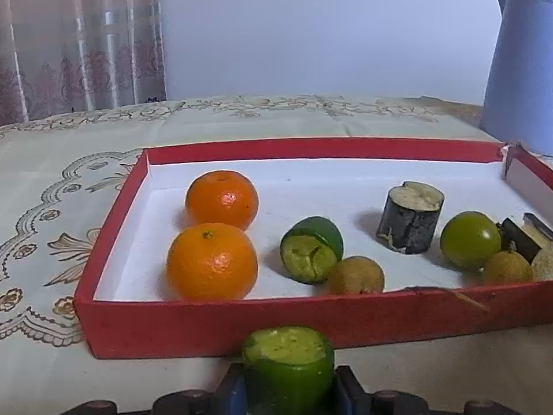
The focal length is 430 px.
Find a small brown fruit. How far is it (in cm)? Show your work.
Pixel: (354, 275)
Edge pixels: (329, 276), (383, 274)
Size in pixels = sqrt((383 - 329)^2 + (276 - 274)^2) = 54 px
Physical size: about 2.5 cm
Depth = focal length * physical size / size in pixels = 430 * 2.5 / 54 = 19.9 cm
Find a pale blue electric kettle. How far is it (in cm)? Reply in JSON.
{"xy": [540, 98], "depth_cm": 44.0}
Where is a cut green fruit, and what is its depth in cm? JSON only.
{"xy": [286, 362], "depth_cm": 13.5}
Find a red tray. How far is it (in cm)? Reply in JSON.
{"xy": [117, 328], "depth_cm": 16.7}
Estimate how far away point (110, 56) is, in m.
1.053
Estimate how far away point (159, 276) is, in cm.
23.0
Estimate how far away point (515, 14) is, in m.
0.419
